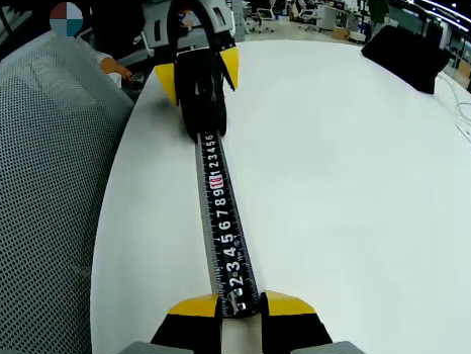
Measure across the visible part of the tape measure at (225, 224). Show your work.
Physical size ≈ 2.4 cm
Opposite edges: (205, 229), (239, 221)
Size in the image = √((239 - 205)² + (229 - 221)²) = 35 px
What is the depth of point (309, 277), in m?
0.132
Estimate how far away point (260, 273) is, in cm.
13.6
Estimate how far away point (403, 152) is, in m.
0.198
